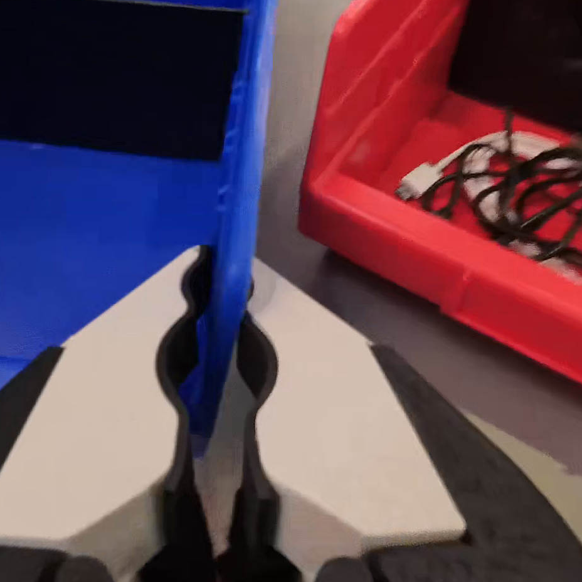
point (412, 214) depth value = 7 in
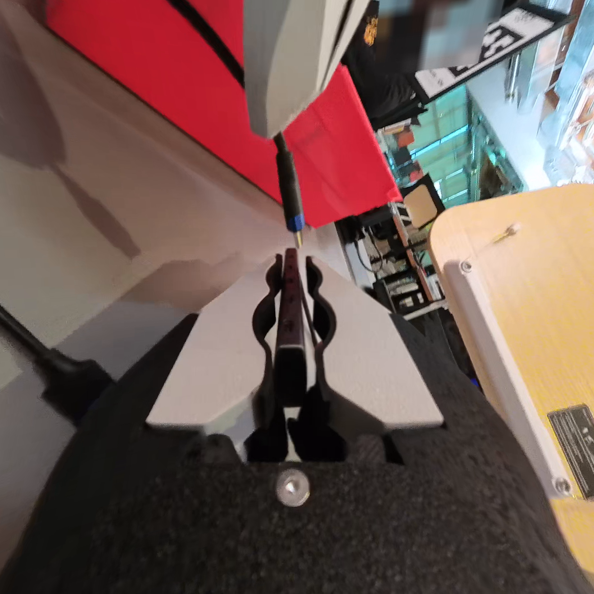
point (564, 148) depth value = 153 in
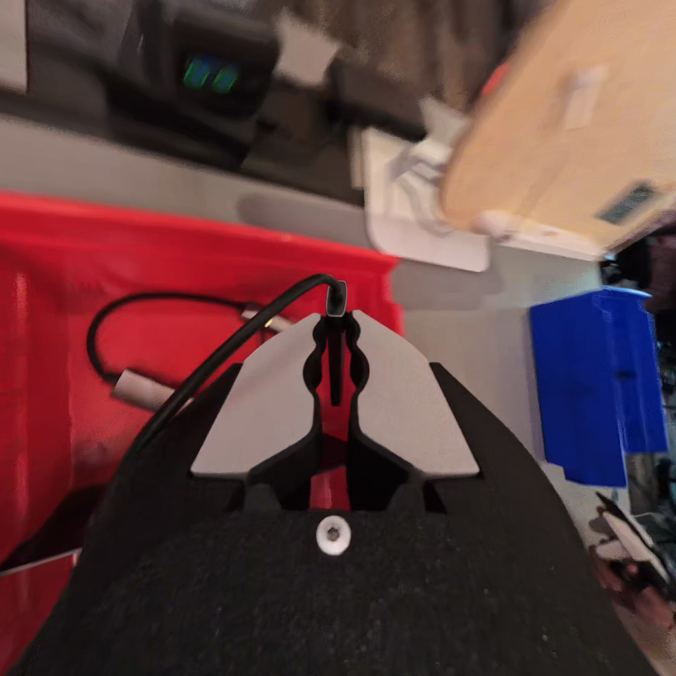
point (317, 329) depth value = 4 in
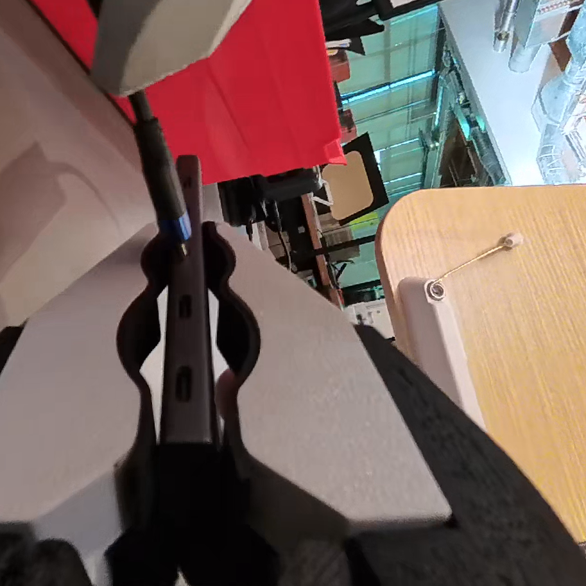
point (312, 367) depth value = 3 in
